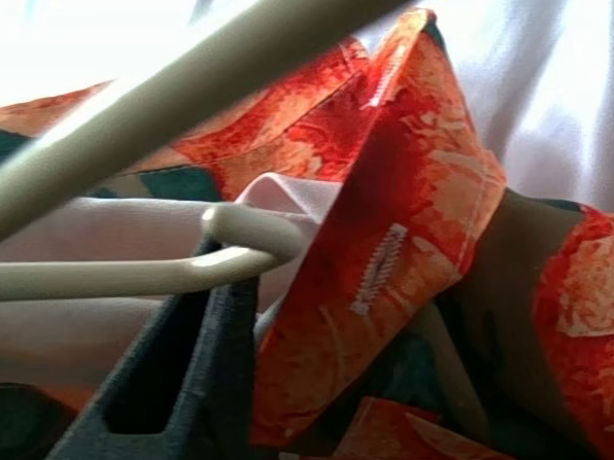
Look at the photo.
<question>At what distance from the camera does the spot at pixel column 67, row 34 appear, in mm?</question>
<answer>473mm</answer>
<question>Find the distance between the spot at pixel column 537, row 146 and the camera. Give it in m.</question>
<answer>0.209m</answer>
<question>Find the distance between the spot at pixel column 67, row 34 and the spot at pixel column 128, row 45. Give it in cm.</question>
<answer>8.1cm</answer>
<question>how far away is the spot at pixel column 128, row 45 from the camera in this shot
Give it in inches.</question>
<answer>16.3in</answer>
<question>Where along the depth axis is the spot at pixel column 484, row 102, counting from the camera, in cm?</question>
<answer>22.5cm</answer>
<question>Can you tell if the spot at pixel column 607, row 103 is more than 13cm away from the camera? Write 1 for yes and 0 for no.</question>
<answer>1</answer>
